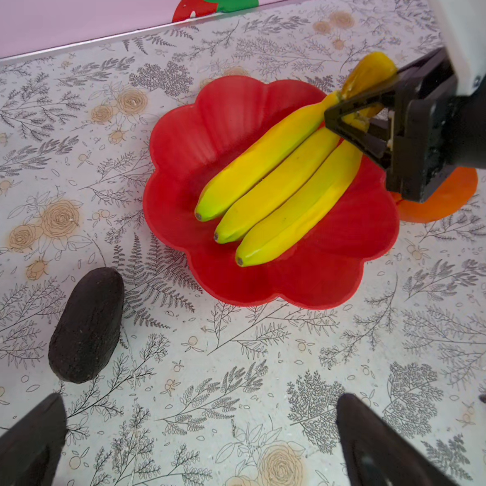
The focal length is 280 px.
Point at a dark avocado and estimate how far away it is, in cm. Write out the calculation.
Location: (83, 341)
Edges: (62, 313), (118, 337)
Apparent size = √((118 − 62)² + (337 − 313)²) = 61 px
Real size ≈ 4.9 cm
Distance from the camera = focal length × real size ÷ apparent size = 280 × 4.9 ÷ 61 = 22.5 cm
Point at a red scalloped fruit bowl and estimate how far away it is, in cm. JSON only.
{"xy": [202, 134], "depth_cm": 30.8}
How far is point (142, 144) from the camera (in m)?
0.34
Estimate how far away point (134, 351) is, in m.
0.26
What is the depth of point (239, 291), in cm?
24.2
